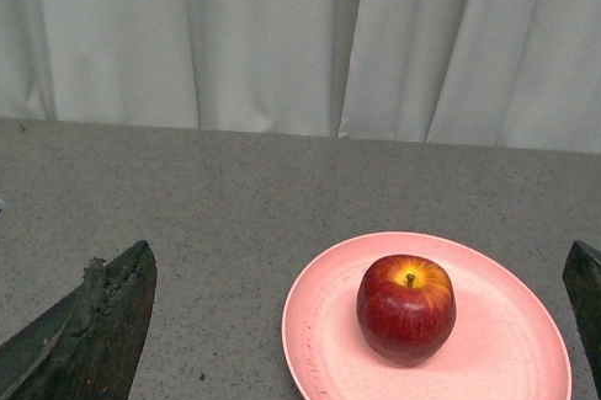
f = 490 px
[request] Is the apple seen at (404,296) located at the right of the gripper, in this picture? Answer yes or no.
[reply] Yes
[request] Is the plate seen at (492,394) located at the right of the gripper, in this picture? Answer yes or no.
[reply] Yes
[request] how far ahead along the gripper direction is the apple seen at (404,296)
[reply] 18.5 cm
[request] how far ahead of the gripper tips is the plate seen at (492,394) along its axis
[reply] 15.7 cm
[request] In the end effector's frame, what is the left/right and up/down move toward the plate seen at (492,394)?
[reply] 13.0 cm right, 27.1 cm down
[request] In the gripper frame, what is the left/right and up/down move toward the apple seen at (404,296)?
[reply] 6.0 cm right, 19.5 cm down
